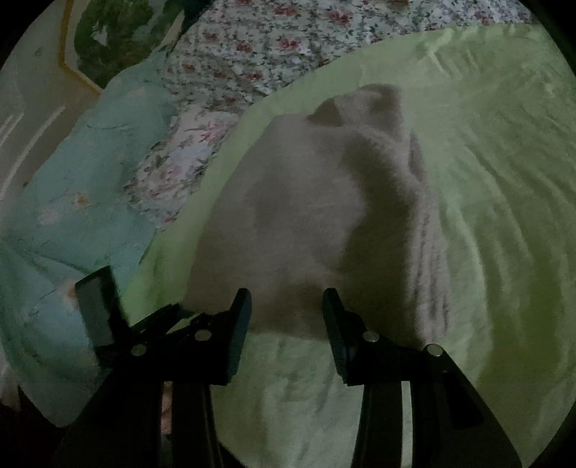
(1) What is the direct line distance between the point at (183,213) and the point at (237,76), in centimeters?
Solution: 41.5 centimeters
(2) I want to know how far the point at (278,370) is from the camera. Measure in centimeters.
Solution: 15.8 centimeters
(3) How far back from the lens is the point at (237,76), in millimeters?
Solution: 487 millimeters
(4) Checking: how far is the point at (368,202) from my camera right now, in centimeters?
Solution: 13.5 centimeters
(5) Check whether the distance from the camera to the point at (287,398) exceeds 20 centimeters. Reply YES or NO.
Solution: NO
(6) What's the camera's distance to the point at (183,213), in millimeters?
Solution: 544 millimeters
